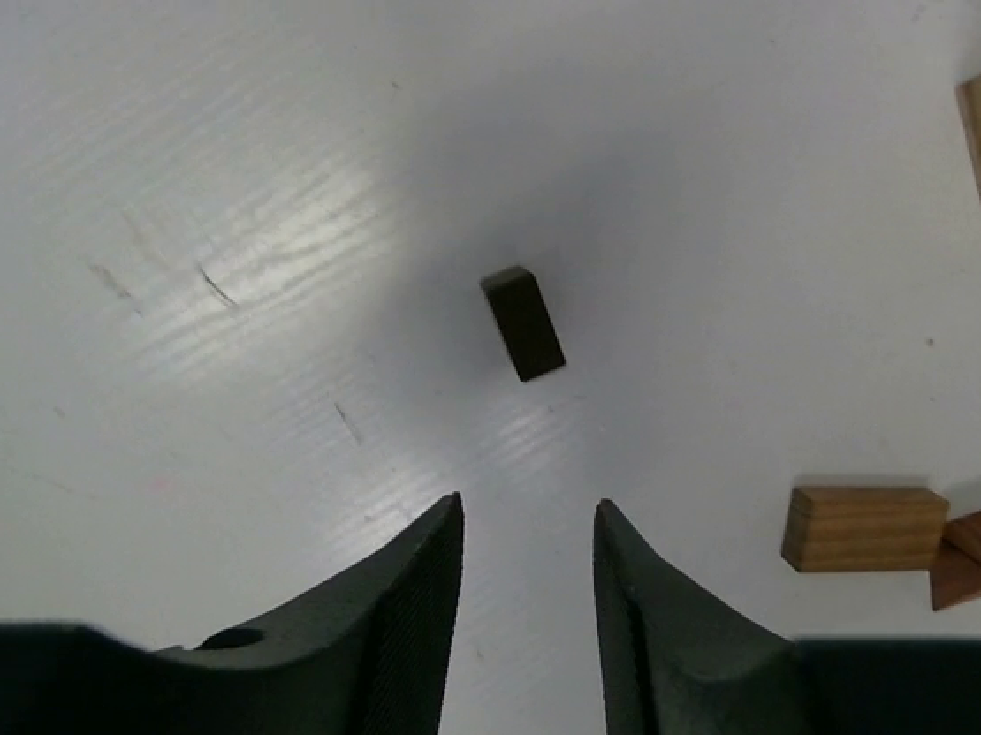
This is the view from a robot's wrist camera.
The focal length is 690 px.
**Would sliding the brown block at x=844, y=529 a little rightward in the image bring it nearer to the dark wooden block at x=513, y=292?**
no

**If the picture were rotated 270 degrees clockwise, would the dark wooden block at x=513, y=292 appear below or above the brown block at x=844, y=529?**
below

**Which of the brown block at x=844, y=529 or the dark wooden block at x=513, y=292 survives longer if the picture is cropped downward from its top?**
the brown block

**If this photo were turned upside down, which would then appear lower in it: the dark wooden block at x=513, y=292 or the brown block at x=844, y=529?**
the dark wooden block

